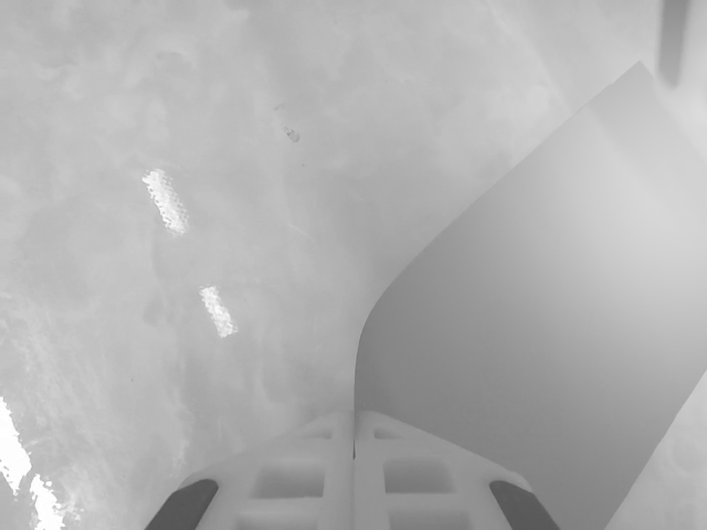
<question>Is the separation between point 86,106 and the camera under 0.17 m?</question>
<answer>yep</answer>
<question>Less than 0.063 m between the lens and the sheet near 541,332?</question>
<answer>nope</answer>
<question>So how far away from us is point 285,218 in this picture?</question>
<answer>0.128 m</answer>
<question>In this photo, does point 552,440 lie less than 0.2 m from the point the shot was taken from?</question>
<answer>yep</answer>
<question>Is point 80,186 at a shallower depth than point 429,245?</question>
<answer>yep</answer>
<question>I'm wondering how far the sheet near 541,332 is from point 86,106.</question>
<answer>0.151 m</answer>
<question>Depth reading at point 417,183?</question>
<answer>0.143 m</answer>
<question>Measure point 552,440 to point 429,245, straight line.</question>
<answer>0.071 m</answer>
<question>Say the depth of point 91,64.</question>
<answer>0.123 m</answer>
